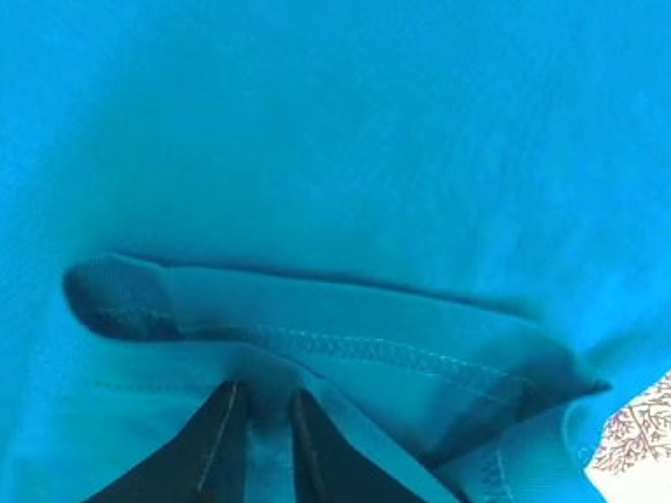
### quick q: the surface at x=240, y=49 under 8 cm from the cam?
no

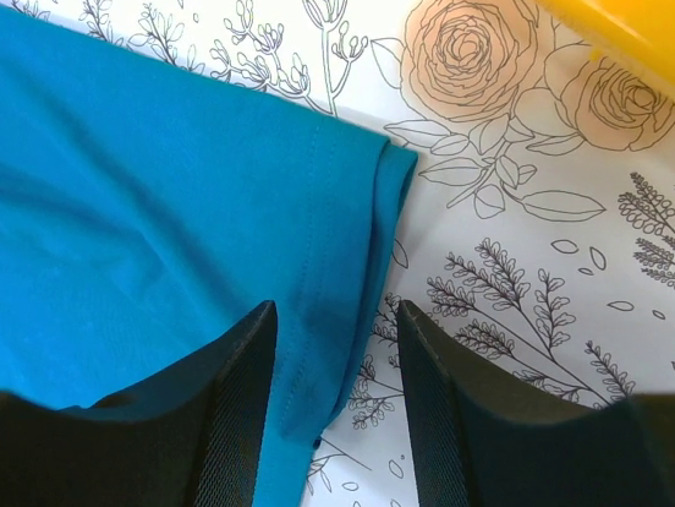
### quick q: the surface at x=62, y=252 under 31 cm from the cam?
yes

